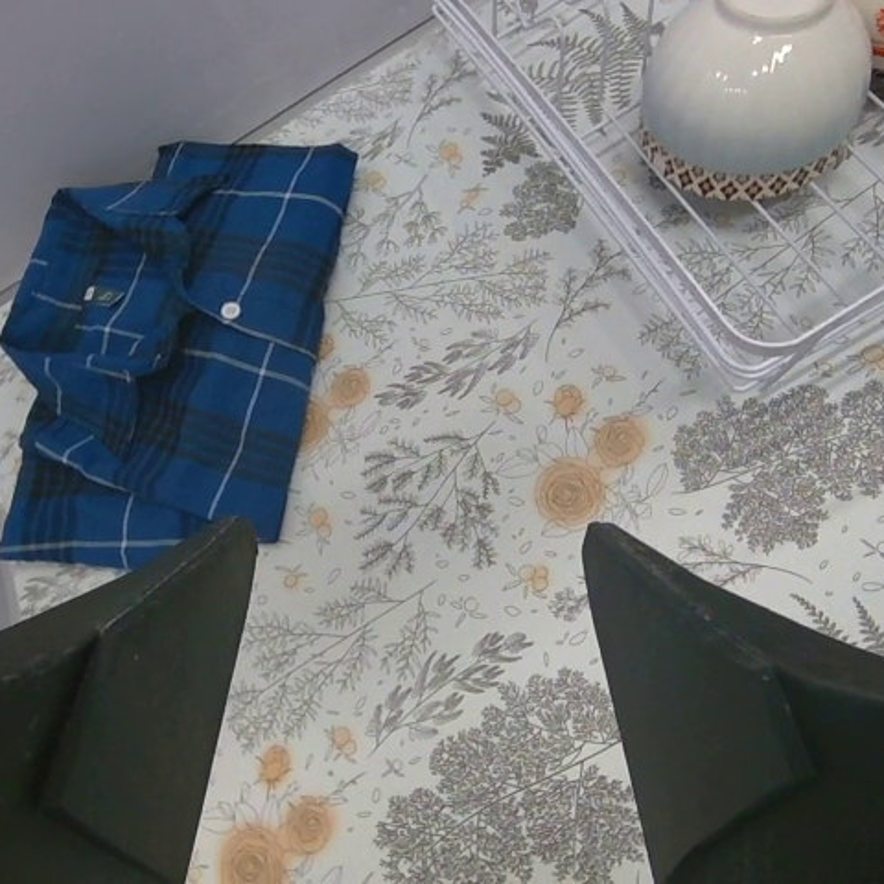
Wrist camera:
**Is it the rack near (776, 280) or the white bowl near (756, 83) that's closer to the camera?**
white bowl

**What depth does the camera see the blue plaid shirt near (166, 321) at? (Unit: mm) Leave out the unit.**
492

